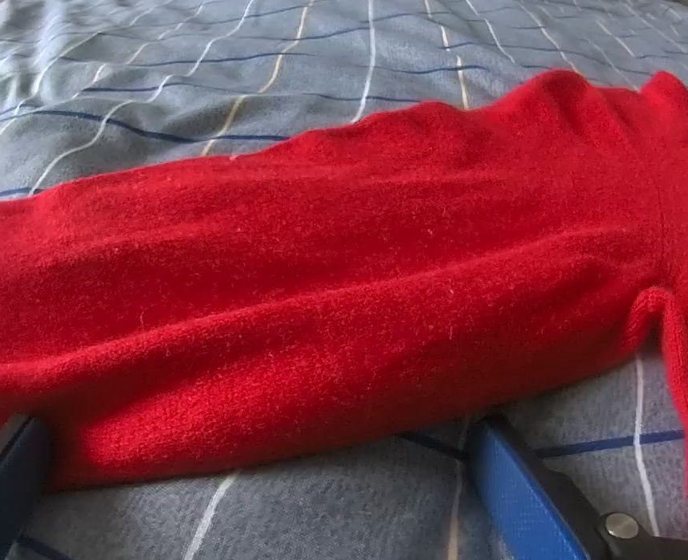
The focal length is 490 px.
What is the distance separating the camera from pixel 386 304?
0.336 ft

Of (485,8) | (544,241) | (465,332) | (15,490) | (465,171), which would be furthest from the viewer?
(485,8)

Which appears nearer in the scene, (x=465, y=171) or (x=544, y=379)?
(x=544, y=379)

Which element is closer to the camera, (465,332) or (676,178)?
(465,332)

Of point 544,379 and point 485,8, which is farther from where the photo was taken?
point 485,8

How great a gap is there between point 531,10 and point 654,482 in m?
0.47

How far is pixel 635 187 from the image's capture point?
162 millimetres

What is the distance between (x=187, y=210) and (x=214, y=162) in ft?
0.10

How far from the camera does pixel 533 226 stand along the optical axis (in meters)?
0.14

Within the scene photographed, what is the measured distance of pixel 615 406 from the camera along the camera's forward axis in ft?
0.33

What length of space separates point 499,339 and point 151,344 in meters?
0.07

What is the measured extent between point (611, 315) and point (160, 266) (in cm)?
11.4

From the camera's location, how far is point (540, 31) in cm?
35.0

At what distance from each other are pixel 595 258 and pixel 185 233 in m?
0.11

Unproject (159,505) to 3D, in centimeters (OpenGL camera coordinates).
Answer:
(-3.2, -4.1, -7.8)

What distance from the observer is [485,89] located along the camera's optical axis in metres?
0.23

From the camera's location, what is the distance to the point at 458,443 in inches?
3.68

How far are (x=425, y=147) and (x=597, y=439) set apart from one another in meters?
0.11

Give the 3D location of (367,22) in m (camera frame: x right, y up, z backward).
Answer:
(0.023, 0.178, -0.310)

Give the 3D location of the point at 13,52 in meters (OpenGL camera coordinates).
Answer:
(-0.267, 0.195, -0.311)

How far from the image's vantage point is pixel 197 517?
7.7 centimetres

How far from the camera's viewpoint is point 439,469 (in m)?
0.09

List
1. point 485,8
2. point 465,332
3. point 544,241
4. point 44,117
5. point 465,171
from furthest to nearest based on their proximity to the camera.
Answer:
1. point 485,8
2. point 44,117
3. point 465,171
4. point 544,241
5. point 465,332
